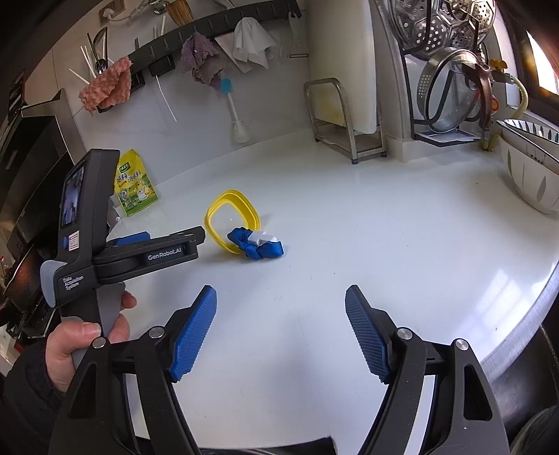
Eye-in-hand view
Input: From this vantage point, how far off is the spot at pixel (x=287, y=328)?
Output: 17.0 cm
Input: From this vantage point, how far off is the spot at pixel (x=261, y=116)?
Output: 49.3 cm
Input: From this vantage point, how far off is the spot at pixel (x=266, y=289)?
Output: 20.8 cm
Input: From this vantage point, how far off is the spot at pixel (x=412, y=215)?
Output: 23.0 cm
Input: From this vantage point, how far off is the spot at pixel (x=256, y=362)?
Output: 15.1 cm
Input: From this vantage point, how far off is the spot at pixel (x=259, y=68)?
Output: 40.5 cm
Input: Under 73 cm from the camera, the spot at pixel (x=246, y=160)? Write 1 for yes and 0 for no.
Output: 1
